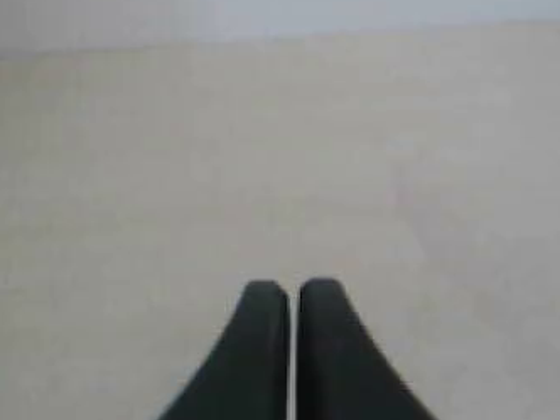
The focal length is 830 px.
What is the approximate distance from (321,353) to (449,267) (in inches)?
13.74

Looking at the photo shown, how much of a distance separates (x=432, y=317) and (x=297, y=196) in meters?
0.122

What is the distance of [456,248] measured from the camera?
0.446 meters

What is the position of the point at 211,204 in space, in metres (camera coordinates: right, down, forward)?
(-0.040, -0.003, 0.488)

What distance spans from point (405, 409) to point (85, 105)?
1.771 ft

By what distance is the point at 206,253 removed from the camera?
0.450 metres

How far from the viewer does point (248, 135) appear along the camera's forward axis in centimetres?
55.1

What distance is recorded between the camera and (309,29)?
0.675 m

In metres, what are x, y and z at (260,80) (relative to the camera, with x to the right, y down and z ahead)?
(-0.015, -0.097, 0.618)

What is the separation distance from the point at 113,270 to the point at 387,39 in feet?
1.098

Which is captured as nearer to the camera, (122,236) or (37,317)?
(37,317)

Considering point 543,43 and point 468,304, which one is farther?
point 543,43

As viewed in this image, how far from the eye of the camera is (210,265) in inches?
17.41

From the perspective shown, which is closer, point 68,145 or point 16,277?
point 16,277

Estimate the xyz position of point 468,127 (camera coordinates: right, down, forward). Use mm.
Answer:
(126, -55, 549)

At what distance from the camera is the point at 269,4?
2.164 feet

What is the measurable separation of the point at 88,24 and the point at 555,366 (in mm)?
449

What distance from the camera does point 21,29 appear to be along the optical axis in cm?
65.7

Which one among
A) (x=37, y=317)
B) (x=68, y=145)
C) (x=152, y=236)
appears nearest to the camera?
(x=37, y=317)

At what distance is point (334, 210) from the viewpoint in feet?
1.570

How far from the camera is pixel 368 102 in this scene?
1.920 ft

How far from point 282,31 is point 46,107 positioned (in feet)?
0.658

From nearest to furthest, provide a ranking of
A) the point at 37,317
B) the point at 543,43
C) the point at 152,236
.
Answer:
1. the point at 37,317
2. the point at 152,236
3. the point at 543,43
